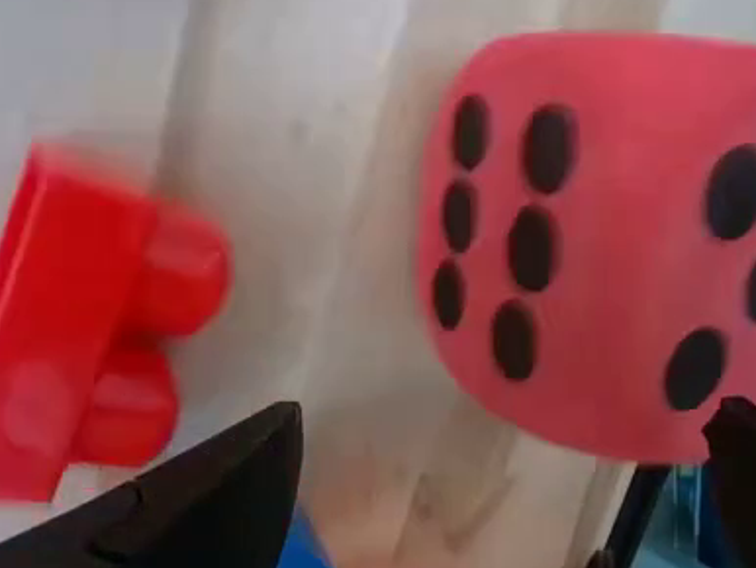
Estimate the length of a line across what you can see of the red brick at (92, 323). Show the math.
Physical span ≈ 6.2 cm
Edges: (34, 501), (138, 187)
Span in the image = √((138 − 34)² + (501 − 187)²) = 331 px
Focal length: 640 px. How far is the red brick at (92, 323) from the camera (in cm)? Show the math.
Depth = focal length × physical span / span in the image = 640 × 6.2 / 331 = 12.0 cm
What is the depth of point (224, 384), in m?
0.160
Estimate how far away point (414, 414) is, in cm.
19.0
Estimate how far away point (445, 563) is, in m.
0.216
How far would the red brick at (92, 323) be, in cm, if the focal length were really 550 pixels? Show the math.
Depth = focal length × physical span / span in the image = 550 × 6.2 / 331 = 10.3 cm
